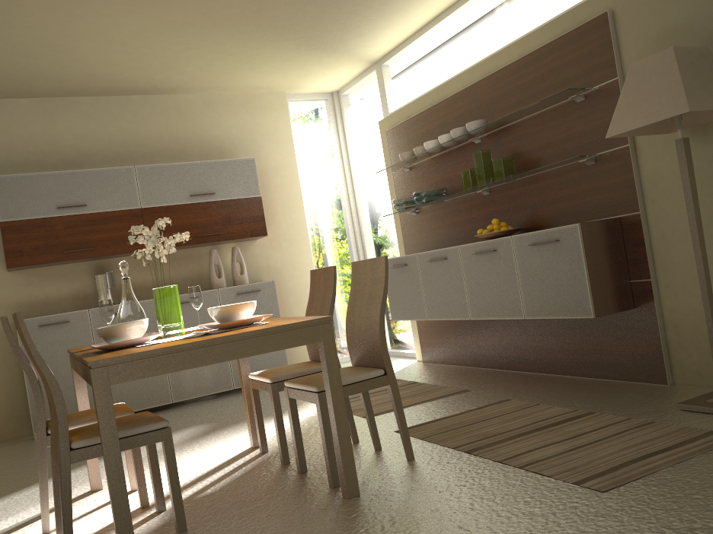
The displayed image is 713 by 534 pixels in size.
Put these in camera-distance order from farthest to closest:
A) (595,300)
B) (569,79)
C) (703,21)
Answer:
(569,79) → (595,300) → (703,21)

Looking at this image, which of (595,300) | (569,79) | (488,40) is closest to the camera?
(595,300)

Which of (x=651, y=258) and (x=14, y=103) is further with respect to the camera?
(x=14, y=103)

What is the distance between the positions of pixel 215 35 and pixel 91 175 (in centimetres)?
172

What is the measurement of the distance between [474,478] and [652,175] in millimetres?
2155

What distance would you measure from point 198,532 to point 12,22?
3.67 metres

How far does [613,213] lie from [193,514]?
9.74ft

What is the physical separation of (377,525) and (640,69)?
252 cm

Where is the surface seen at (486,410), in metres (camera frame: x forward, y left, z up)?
(4.11, -0.79, -0.87)

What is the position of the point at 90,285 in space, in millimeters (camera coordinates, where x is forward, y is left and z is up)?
(6229, 2459, -173)

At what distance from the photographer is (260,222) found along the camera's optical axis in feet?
21.8

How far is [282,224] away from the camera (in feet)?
23.3

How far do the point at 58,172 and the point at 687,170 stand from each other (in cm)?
493

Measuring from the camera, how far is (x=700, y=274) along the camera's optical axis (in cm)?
339

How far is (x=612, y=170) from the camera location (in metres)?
4.15

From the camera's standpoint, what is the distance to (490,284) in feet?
15.8

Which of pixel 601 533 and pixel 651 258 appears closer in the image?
pixel 601 533

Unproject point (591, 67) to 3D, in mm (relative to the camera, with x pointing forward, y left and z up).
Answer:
(4181, -1450, 1233)

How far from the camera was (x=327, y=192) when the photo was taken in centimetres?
749

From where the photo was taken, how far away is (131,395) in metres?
5.99

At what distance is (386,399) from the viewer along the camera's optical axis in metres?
4.94

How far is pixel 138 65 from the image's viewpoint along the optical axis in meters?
5.76

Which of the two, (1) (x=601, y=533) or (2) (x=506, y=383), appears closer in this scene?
(1) (x=601, y=533)
